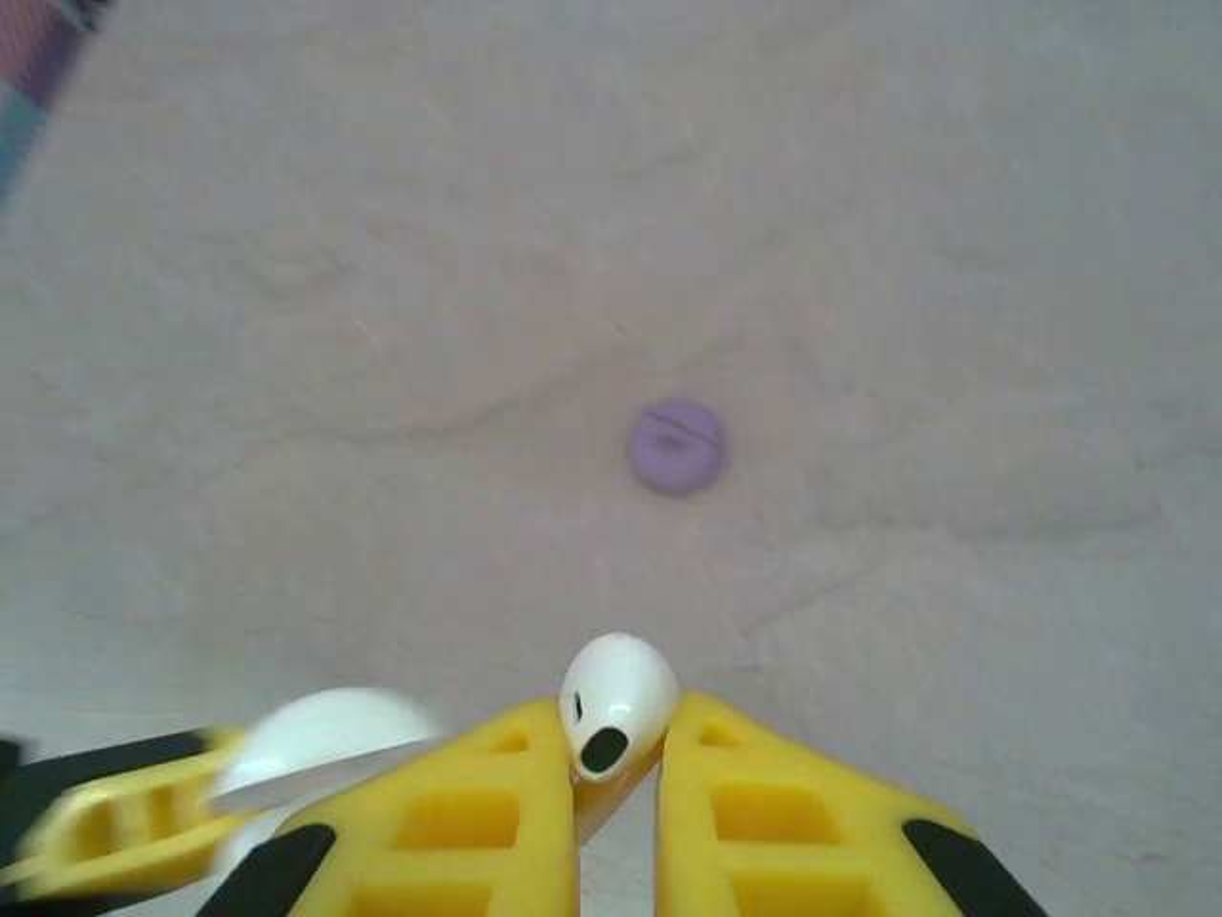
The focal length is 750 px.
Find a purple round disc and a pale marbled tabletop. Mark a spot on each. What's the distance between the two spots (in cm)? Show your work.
Purple round disc: pixel (676, 446), depth ≈ 38.5 cm
Pale marbled tabletop: pixel (917, 230), depth ≈ 41.5 cm
Difference across the image ≈ 18.3 cm
Depth difference = 41.5 - 38.5 = 3.0 cm
Straight-line distance = √(difference across the image² + depth difference²) = √(18.3² + 3.0²) = 18.5 cm
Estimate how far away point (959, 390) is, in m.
0.383
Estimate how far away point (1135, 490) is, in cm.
35.2
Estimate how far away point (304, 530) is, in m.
0.440
